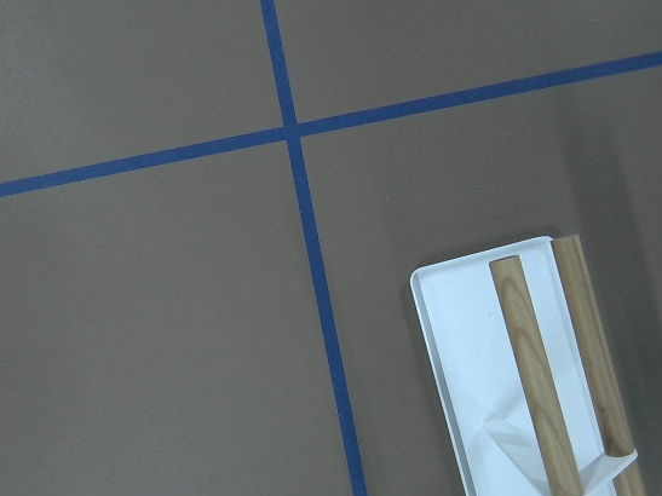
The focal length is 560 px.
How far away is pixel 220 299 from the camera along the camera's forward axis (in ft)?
1.34

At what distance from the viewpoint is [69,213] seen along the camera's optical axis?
41.4 centimetres

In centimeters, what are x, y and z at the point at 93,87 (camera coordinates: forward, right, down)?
(41.5, -17.6, -11.9)

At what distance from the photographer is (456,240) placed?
402 mm

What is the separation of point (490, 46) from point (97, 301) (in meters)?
0.34

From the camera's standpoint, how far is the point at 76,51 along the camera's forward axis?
416mm

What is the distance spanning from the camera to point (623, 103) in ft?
1.31

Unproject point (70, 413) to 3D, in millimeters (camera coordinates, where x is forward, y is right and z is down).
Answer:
(410, -190, 120)

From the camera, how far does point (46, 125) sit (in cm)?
41.6

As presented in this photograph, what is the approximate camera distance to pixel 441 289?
0.40 m

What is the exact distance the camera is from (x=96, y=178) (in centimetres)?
41.4

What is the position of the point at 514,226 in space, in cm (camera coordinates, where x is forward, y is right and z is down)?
(40.1, 13.1, -1.5)

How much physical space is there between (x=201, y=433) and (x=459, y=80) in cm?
31.5

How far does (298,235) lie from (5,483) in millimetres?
281

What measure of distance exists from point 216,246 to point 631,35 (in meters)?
0.33

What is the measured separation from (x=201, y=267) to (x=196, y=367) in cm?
7.2

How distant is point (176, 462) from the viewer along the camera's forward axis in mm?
406

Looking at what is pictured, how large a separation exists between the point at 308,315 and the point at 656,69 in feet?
1.00
